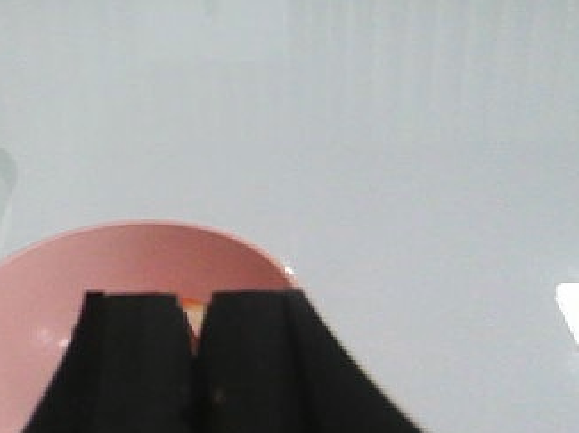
Q: is the camera less than 200 mm away from the point at x=512, y=289
A: No.
Q: i need the depth for the point at x=494, y=220
A: I'd say 499 mm.
Q: Less than 300 mm from the camera: is that where the point at x=391, y=95 is?
A: No.
Q: how much farther is the point at x=212, y=24 compared to the point at x=355, y=351
A: Around 371 mm, I think.
Q: Depth to the point at x=54, y=421, please.
A: 86 mm or so.
Q: Tell me how far into the scene the point at x=569, y=147 sits, measured from the camera.
A: Roughly 571 mm from the viewpoint.
Q: Find the real distance, not the image one, between the point at x=212, y=24 and the point at x=512, y=289.
A: The distance is about 425 mm.
